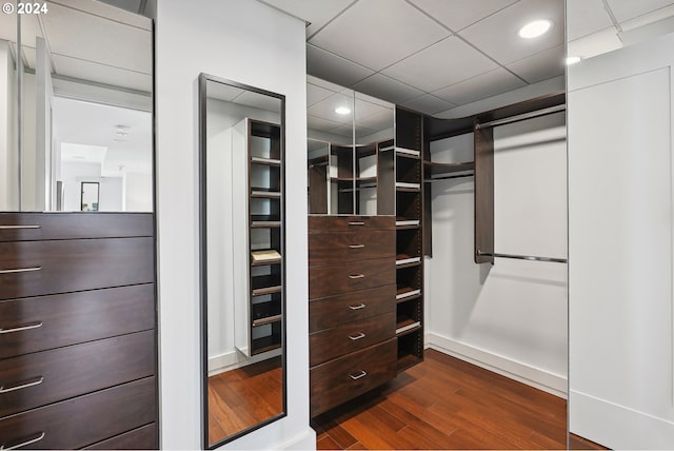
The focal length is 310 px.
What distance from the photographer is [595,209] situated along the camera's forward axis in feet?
3.01

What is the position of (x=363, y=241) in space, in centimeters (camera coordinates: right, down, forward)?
(19, 12, 218)

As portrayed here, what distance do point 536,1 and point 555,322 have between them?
232cm

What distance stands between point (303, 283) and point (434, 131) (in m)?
2.21

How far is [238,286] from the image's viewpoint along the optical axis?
62.0 inches

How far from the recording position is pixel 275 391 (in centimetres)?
168

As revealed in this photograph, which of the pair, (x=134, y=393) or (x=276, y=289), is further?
(x=276, y=289)

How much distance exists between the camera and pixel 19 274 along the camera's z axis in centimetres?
112

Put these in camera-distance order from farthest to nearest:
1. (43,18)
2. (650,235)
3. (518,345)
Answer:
(518,345) > (43,18) > (650,235)

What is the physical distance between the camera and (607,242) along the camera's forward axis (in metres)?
0.90

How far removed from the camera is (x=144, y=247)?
1.36m

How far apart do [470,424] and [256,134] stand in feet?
7.75

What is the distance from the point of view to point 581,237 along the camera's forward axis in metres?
0.95

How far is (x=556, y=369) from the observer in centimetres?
251

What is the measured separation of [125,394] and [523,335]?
9.68 ft

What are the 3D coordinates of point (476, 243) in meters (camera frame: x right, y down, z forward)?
(1.25, 0.17, 2.74)

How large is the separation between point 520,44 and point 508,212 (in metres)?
1.38

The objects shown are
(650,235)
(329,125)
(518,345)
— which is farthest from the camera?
(518,345)

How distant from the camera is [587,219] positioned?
94 cm

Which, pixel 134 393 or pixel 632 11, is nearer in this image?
pixel 632 11

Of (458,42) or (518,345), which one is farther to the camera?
(518,345)

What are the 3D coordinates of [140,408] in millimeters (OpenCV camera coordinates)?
(-855, 796, 1330)

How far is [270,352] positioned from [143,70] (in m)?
1.49
